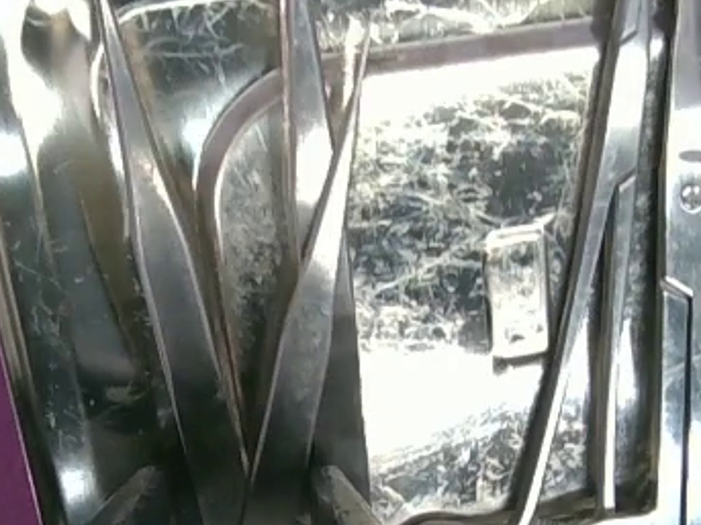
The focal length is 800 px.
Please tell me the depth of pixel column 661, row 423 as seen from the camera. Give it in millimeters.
~161 mm
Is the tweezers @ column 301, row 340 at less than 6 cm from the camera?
Nope
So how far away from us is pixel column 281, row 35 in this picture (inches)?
~5 in
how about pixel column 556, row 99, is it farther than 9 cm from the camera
Yep
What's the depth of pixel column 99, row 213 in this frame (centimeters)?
~14 cm
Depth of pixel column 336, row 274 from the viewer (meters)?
~0.14 m
